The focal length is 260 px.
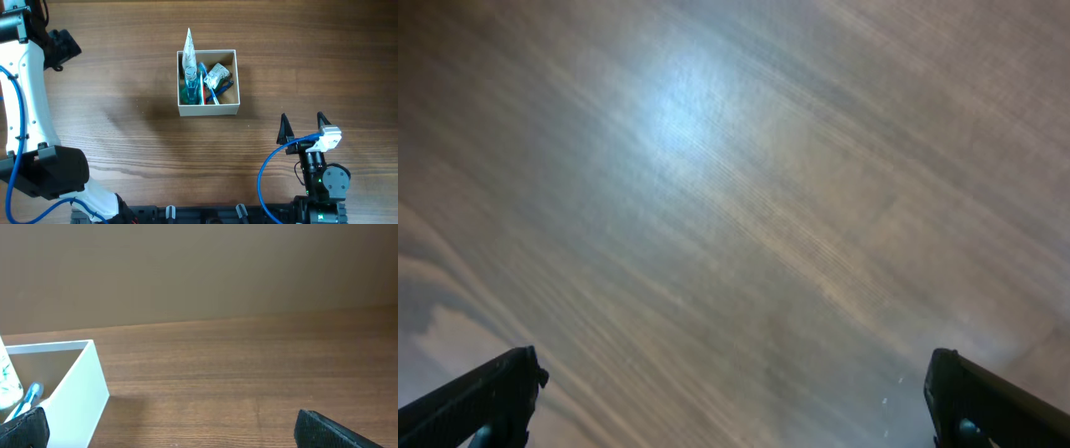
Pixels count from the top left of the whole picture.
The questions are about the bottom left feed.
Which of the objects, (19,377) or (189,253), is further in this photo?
(189,253)

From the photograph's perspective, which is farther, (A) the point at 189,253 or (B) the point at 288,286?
(B) the point at 288,286

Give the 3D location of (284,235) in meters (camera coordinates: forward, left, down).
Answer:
(0.530, -0.173, -0.204)

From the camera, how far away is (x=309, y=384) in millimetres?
396

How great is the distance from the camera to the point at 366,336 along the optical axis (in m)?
0.504

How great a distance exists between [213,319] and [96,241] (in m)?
0.318

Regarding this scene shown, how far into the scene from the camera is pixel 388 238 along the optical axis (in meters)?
0.536

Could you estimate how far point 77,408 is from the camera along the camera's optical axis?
29.7 cm

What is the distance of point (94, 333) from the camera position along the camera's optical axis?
609mm

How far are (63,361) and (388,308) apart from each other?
666 mm

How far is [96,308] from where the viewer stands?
61.1 cm

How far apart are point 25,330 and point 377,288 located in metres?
0.852

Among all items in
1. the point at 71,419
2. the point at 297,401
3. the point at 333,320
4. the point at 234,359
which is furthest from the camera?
the point at 333,320

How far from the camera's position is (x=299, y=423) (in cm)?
10.0

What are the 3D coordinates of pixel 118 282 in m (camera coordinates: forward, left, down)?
(0.578, 0.185, -0.123)

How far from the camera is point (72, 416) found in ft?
0.928

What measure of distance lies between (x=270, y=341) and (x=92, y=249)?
42.0cm
